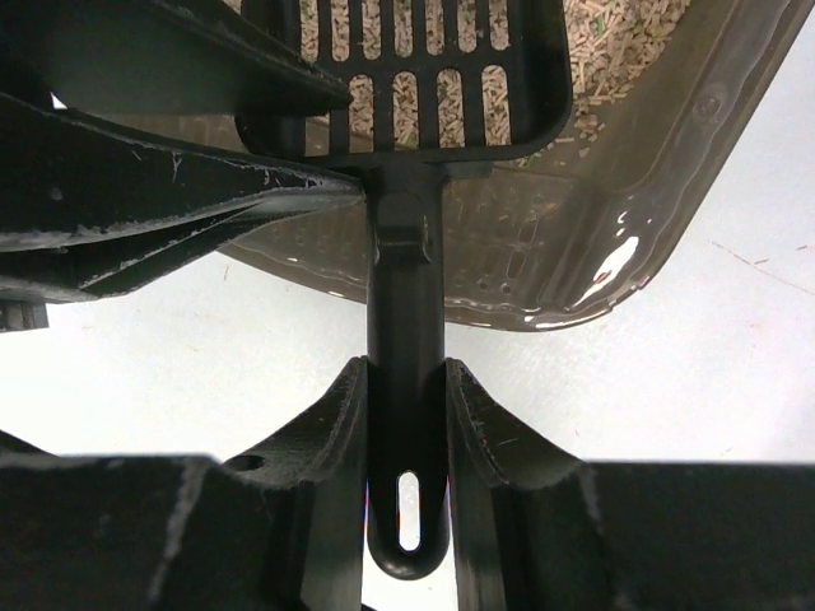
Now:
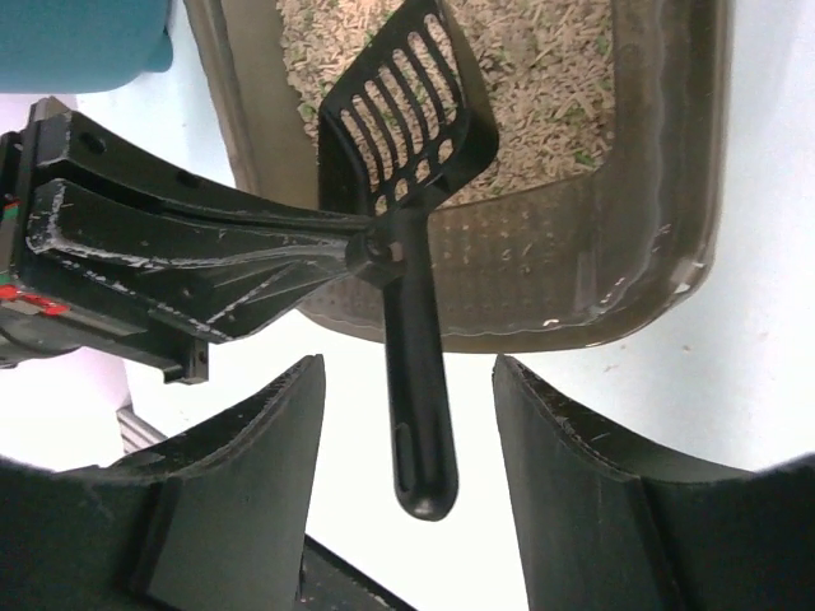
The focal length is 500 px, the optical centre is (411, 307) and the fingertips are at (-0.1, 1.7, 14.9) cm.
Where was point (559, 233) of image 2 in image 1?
[551, 231]
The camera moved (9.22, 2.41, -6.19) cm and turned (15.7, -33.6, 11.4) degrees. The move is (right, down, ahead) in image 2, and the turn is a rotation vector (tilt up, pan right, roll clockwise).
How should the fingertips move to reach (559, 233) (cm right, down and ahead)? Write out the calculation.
Same point in image 1: (551, 231)
Lens distortion: small
Corrected for the turn = (551, 231) rotated by (-15.7, 33.6, -11.4) degrees = (968, 293)
Disparity in x = 968 - 559 = 409 px
Pixels from centre = 968 - 411 = 557 px
Depth = (focal length × move right - pixels from centre × move ahead) / disparity = (500 × 9.22 - 557 × (-6.19)) / 409 = (4610 - (-3447.83)) / 409 = 8057.83 / 409 = 19.7 cm
Right of the camera = (x - centre x) × depth / focal length = (559 - 411) × 19.7 / 500 = 5.8 cm
Down from the camera = (y - centre y) × depth / focal length = (233 - 307) × 19.7 / 500 = -2.9 cm
From the fingertips = (right, down, depth) - fingertips = (5.8, -2.9, 19.7) - (-0.1, 1.7, 14.9) = (5.9, -4.6, 4.8) cm
Is that point where the fingertips would close? no
